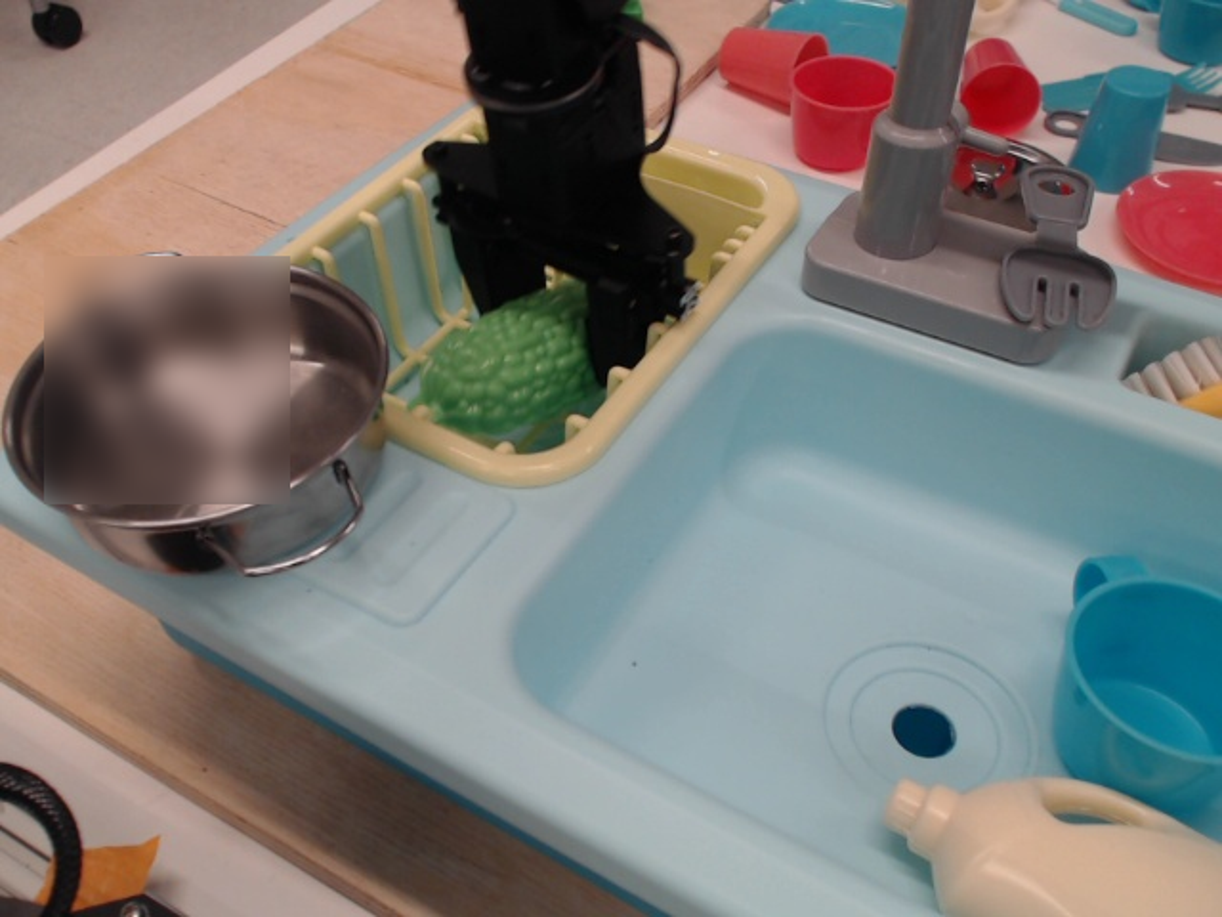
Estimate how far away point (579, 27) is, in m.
0.312
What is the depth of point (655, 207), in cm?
35.1
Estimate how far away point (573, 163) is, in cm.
34.1
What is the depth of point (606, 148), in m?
0.353
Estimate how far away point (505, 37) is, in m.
0.310
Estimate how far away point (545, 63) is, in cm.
31.1
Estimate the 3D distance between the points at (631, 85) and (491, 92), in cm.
5.2
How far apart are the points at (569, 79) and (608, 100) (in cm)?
2.7
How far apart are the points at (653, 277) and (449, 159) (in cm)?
7.7
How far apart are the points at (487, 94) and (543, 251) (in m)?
0.071
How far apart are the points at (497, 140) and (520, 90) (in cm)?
3.0
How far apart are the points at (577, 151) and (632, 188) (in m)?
0.025
